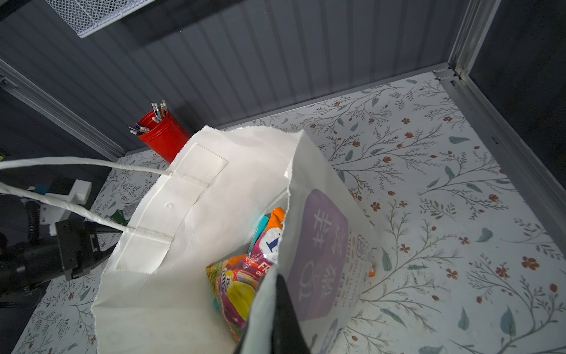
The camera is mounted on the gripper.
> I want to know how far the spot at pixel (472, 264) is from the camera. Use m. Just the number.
0.291
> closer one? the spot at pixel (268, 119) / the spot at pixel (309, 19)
spot at pixel (309, 19)
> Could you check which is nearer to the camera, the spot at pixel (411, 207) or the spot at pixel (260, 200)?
spot at pixel (260, 200)
